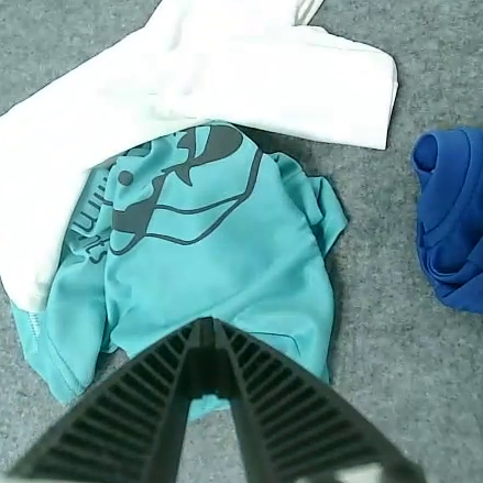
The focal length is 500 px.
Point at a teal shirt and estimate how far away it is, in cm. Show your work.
Pixel: (199, 224)
Endpoints: (57, 270), (331, 245)
Size in the image = √((331 − 57)² + (270 − 245)²) = 275 px
Actual size ≈ 17.3 cm
Depth = focal length × actual size / size in the image = 500 × 17.3 / 275 = 31.5 cm
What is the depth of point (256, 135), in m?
0.334
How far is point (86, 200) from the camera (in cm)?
31.7
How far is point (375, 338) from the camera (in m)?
0.296
